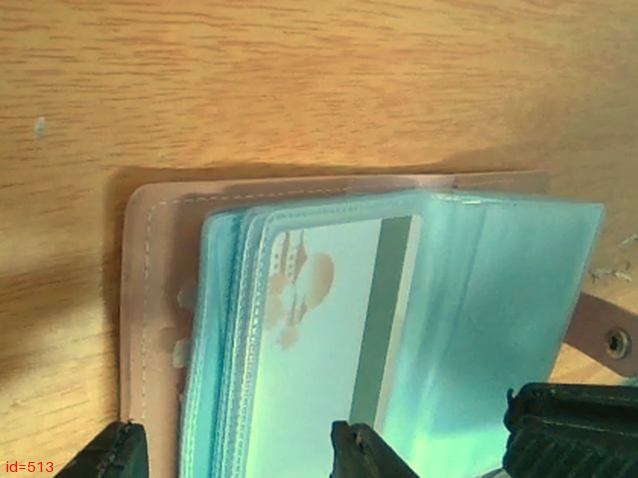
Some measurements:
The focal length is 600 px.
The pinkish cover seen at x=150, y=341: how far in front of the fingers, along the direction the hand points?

0.032 m

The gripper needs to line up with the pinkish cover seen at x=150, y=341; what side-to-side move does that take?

left by 0.019 m

